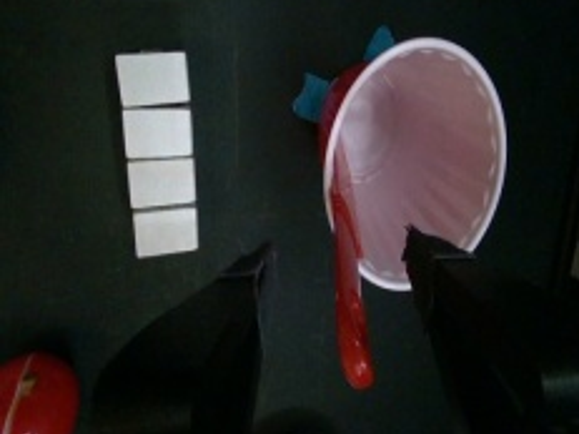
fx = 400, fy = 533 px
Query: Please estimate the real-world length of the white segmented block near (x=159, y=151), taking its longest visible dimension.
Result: roughly 0.04 metres
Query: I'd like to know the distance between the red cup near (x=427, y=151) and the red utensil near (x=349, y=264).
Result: roughly 0.15 metres
